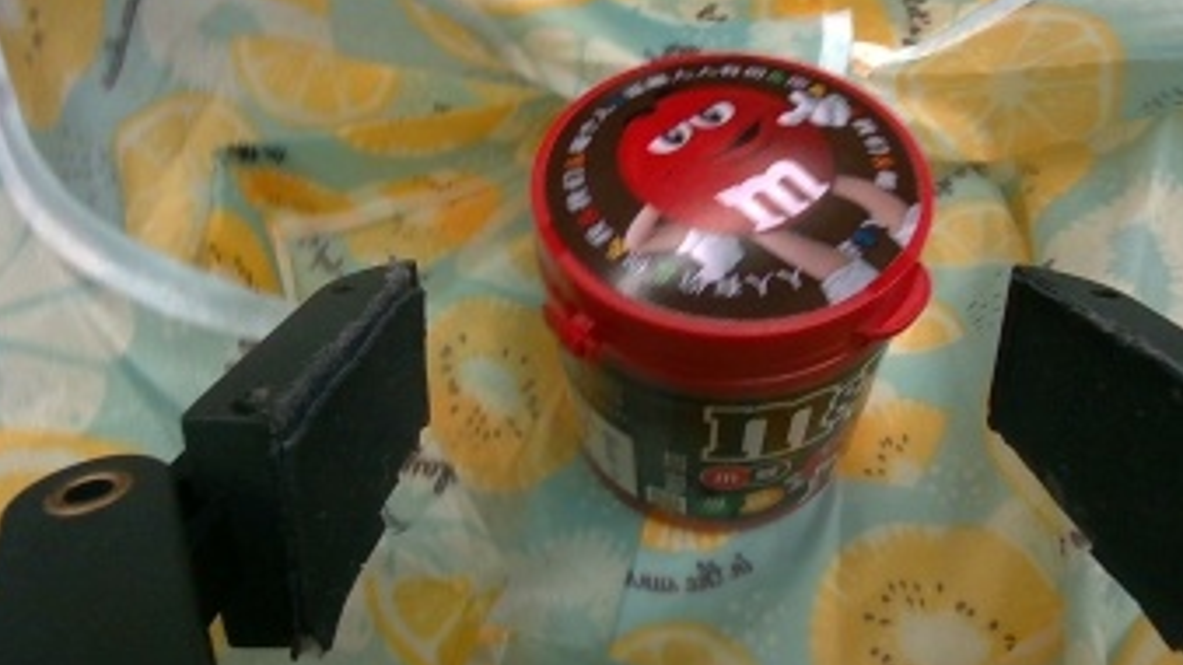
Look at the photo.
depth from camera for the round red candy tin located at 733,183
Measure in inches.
Maybe 4.7 inches.
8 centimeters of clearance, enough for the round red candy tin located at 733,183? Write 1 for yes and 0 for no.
1
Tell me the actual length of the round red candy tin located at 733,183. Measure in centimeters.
It's about 8.9 centimeters long.
